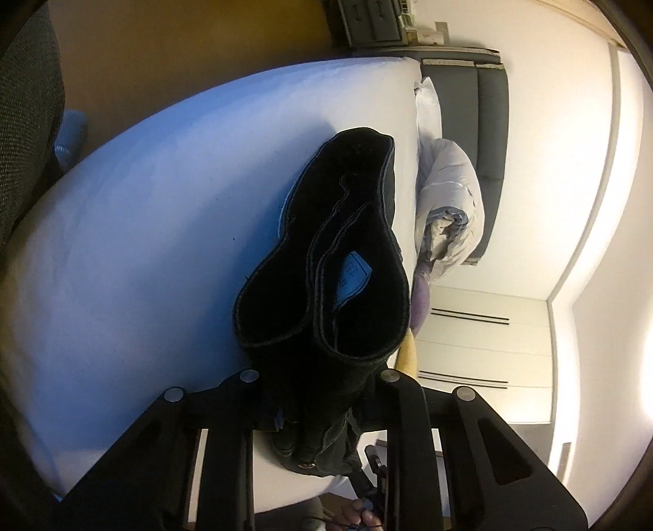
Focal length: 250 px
- Compare the depth of pixel 533,204 and pixel 432,335; which is closer to the camera?
- That would be pixel 533,204.
- Compare the depth of pixel 498,324 and pixel 498,228; which is closer to the camera?
- That would be pixel 498,228.
- Compare the depth of pixel 522,208 and pixel 480,83; which is closer to the camera?
- That would be pixel 480,83.
- Depth estimate for pixel 483,146, please.
- Approximately 4.8ft.
- Between pixel 480,83 and pixel 483,146, how far is it?
- Approximately 1.7ft.
- I need the actual distance from pixel 533,204 to pixel 498,228, not the on-screen one.
- The distance is about 1.4ft.
- How far is pixel 522,208 from pixel 432,335?
- About 5.7ft apart.
